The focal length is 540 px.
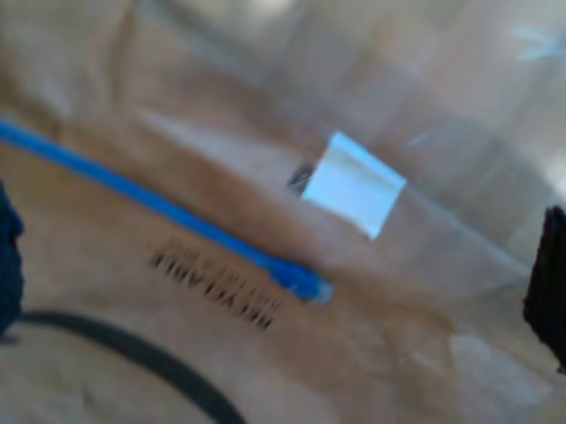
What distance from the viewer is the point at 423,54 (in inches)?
14.00

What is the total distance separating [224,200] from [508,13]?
217mm

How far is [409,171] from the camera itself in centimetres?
38.3

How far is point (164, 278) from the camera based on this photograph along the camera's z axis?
14.29 inches

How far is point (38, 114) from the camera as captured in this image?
34.0 cm

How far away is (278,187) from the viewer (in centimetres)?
35.3

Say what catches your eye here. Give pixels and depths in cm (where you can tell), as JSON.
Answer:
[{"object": "pale label", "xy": [354, 183]}, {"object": "blue cable", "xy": [151, 203]}, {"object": "plug", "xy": [305, 283], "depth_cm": 36.3}]

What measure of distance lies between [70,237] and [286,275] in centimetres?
14.4

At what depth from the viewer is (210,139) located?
0.347 meters

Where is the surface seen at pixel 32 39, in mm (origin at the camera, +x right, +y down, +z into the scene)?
(-161, -107, 340)

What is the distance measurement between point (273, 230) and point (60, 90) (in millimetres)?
163

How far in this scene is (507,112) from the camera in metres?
0.367

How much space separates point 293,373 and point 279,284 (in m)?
0.065

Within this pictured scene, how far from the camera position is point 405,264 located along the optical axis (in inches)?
15.03

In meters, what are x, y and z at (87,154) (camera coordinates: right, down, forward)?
(-0.129, -0.036, 0.346)
